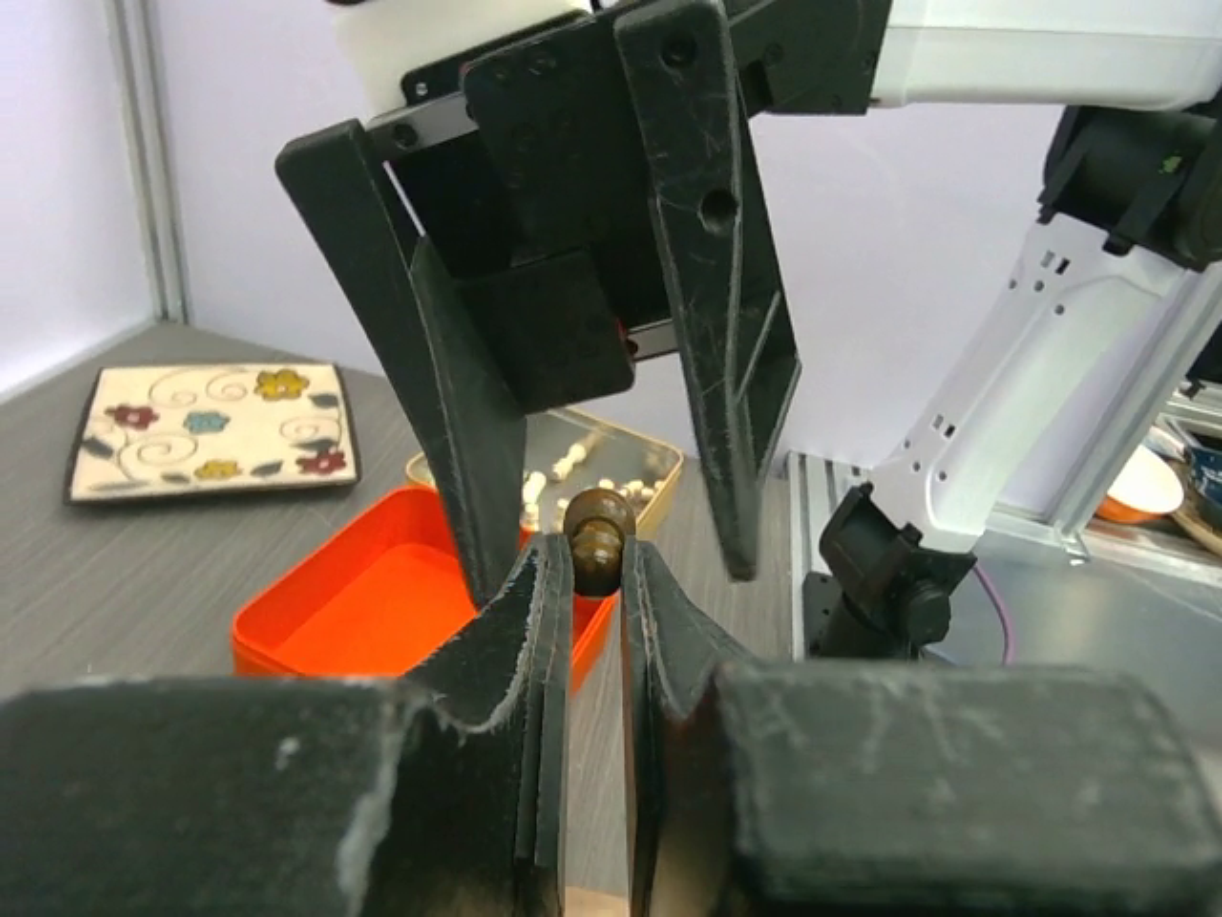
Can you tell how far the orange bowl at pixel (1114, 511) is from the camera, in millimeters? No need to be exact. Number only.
792
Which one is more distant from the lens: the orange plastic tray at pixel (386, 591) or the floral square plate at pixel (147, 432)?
floral square plate
